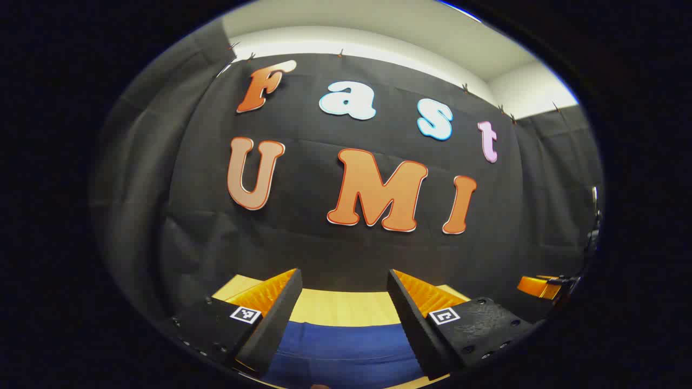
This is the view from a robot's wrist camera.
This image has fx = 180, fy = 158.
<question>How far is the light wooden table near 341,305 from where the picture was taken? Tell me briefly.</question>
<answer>Around 26.6 inches.</answer>
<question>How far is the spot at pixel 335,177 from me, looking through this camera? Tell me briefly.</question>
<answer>Estimated at 26.7 inches.</answer>
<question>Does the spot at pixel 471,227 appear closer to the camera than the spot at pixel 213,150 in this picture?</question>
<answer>no</answer>
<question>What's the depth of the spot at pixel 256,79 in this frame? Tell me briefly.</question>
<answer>25.1 inches from the camera.</answer>
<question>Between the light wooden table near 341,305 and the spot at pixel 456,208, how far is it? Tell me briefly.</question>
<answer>About 30.4 inches, straight-line.</answer>
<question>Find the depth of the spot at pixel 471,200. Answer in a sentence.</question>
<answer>I'd estimate 28.8 inches.</answer>
